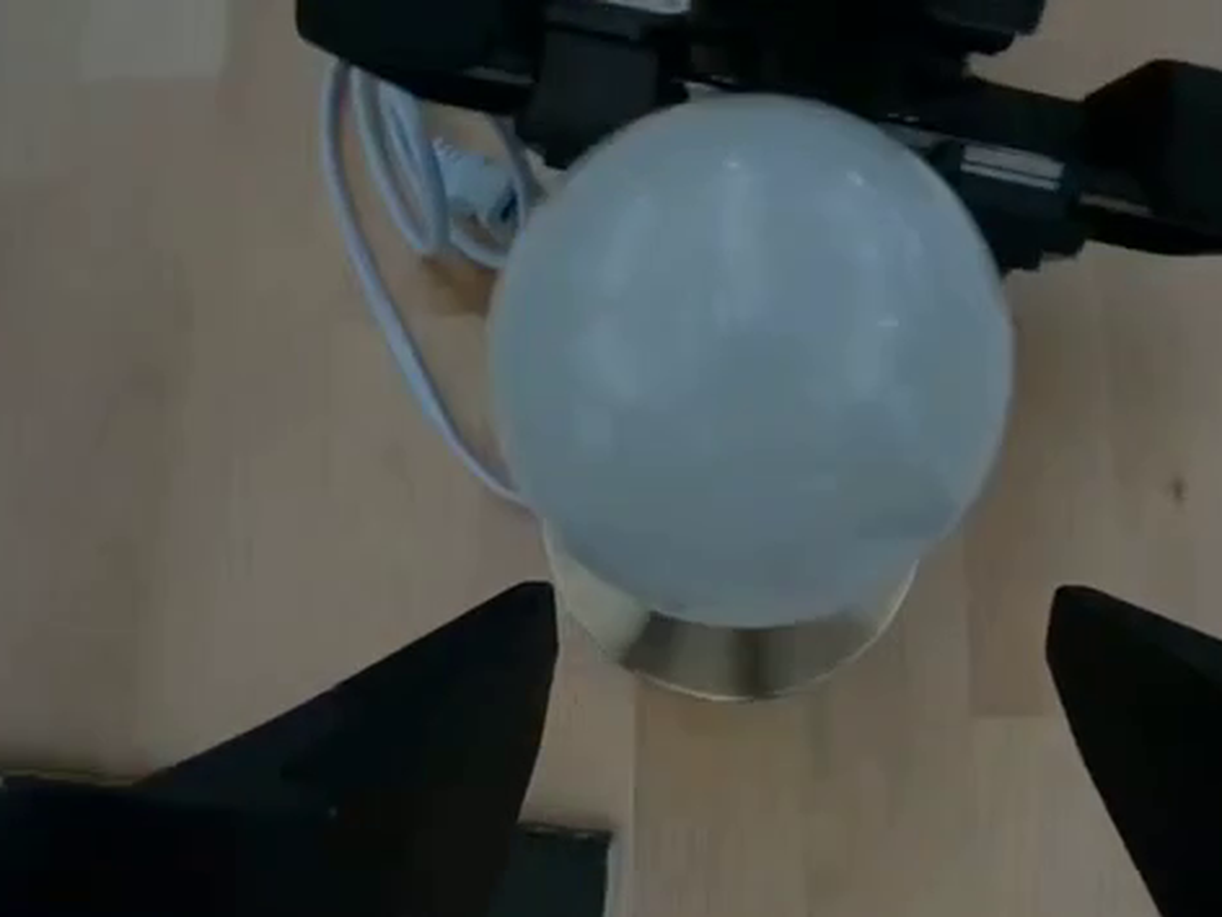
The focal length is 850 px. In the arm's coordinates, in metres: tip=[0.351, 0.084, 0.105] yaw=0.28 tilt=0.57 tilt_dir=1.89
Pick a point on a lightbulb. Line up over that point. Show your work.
Lightbulb: at (752, 350)
Where the gripper would land: (797, 615)
Offset right in the image ≈ -0.007 m
Offset up in the image ≈ 0.026 m
Image right, in the arm's axes = (cos(yaw), sin(yaw)) = (cos(0.28), sin(0.28)) = (0.961, 0.276)
Image up, in the arm's axes = (-sin(yaw), cos(yaw)) = (-0.276, 0.961)
Move = offset right · image right + offset up · image up = -0.007 · (0.961, 0.276) + 0.026 · (-0.276, 0.961) = (-0.014, 0.023) m
Goal = tip + move = (0.351, 0.084) + (-0.014, 0.023) = (0.337, 0.107) m
Length of the move = √((-0.014)² + 0.023²) = 0.027 m
Already lined up (within 0.02 m)? 0.027 ≥ 0.02, so no
